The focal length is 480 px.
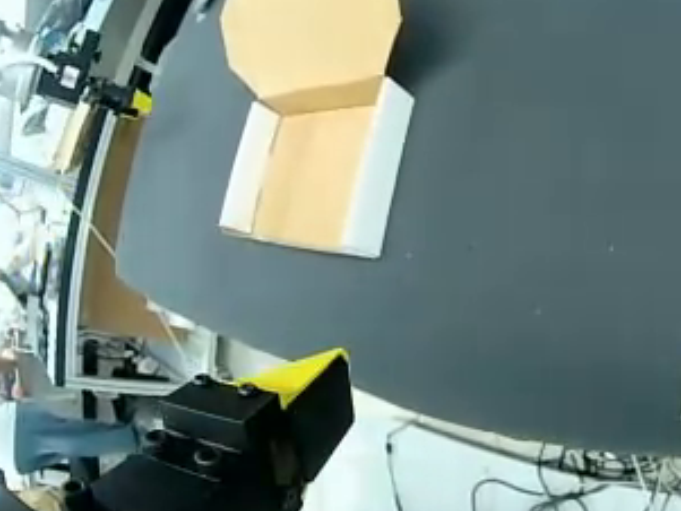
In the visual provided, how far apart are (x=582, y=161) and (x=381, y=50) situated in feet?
0.591

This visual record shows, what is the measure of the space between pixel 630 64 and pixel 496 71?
0.358 feet

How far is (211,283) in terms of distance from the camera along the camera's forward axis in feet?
1.894

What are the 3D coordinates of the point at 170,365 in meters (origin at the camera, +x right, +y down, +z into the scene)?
(-0.795, 0.498, 2.036)

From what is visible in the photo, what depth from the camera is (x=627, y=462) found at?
0.781 meters

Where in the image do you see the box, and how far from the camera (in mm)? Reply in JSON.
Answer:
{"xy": [315, 175], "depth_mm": 464}

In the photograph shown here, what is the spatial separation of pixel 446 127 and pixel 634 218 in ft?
0.557

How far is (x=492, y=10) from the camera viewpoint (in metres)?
0.355

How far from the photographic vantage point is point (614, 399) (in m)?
0.247

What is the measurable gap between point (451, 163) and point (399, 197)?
2.12 inches

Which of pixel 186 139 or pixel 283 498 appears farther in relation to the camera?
pixel 186 139

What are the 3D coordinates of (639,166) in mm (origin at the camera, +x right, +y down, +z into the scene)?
(186, -54, 253)

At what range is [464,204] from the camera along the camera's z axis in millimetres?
342

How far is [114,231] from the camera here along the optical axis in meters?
1.550

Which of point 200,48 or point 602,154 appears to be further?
point 200,48

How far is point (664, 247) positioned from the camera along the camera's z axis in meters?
0.237

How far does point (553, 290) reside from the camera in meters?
0.285

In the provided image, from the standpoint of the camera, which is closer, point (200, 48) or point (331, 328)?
point (331, 328)
